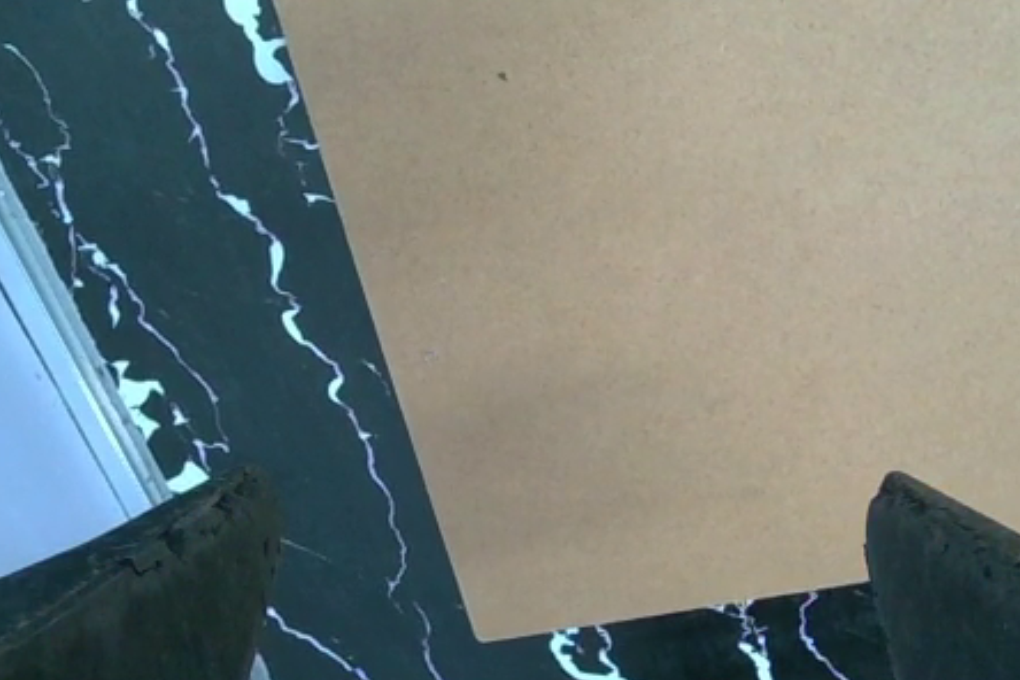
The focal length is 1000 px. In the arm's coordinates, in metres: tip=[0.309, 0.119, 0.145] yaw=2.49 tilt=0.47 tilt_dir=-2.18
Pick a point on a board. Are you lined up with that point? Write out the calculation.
Board: pixel (915, 173)
Where the gripper would land: (583, 245)
Offset right in the picture ~ 0.085 m
Offset up in the picture ~ 0.020 m
Picture right, in the arm's axes = (cos(yaw), sin(yaw)) = (cos(2.49), sin(2.49)) = (-0.795, 0.606)
Picture up, in the arm's axes = (-sin(yaw), cos(yaw)) = (-0.606, -0.795)
Move = offset right * picture right + offset up * picture up = 0.085 * (-0.795, 0.606) + 0.020 * (-0.606, -0.795) = (-0.080, 0.036) m
New position = tip + move = (0.309, 0.119) + (-0.080, 0.036) = (0.229, 0.155) m
Distance to move = sqrt((-0.080)**2 + 0.036**2) = 0.088 m
Lined up (within 0.02 m)? 0.088 >= 0.02, so no
